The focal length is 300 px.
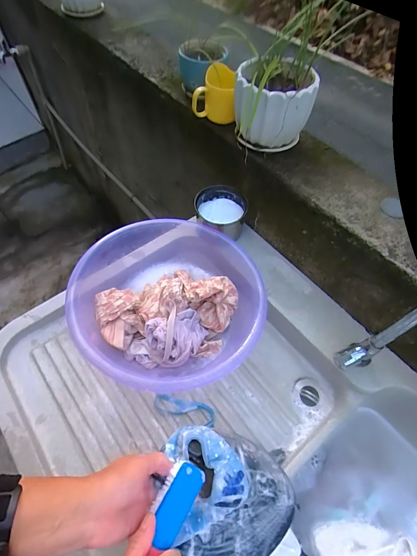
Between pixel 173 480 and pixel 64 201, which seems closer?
pixel 173 480

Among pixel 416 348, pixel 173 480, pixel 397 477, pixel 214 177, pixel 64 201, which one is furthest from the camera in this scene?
pixel 64 201

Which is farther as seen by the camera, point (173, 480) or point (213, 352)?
point (213, 352)

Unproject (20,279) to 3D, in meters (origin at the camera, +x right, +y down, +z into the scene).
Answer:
(-0.903, 0.008, 1.448)

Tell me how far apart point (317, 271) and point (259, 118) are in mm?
289

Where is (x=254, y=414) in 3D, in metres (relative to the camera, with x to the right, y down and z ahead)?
(0.078, 0.232, 0.513)

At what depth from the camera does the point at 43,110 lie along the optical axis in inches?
54.60

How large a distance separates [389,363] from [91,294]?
0.539 meters

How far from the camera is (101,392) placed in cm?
49.9

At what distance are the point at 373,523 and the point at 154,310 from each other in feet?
1.691

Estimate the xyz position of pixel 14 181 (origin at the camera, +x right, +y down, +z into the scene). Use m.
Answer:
(-1.029, -0.513, 1.603)

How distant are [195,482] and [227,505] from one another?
6.3 centimetres

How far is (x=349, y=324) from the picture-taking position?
54.6 cm

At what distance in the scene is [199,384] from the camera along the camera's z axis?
424 millimetres

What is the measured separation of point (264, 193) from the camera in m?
0.584

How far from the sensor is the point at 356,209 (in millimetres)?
493

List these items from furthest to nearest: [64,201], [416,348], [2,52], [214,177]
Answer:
[64,201] > [2,52] > [214,177] > [416,348]

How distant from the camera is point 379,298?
0.494m

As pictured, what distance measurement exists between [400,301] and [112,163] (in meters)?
1.125

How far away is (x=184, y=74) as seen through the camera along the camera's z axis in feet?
2.120

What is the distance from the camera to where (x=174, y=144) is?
76.7 cm

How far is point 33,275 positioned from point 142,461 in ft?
4.632

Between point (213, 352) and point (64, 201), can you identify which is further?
point (64, 201)
